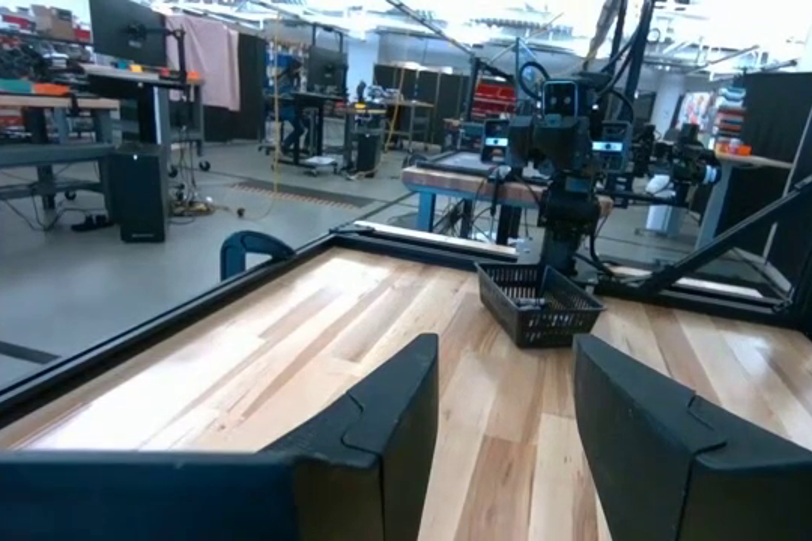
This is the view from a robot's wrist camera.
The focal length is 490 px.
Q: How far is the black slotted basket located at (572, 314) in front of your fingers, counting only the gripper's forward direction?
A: approximately 0.399 m
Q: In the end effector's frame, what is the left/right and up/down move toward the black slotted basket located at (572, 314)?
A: right: 0.106 m, down: 0.172 m
